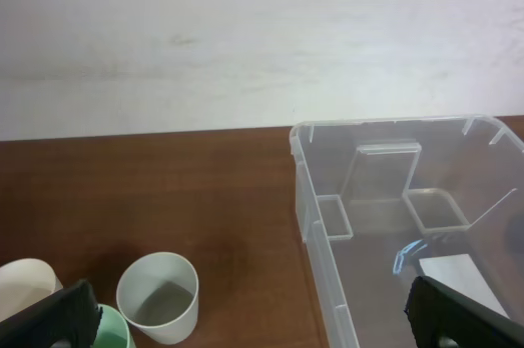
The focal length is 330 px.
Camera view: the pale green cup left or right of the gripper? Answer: left
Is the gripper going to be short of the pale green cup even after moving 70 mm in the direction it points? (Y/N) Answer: Y
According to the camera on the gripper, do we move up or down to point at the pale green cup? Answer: down
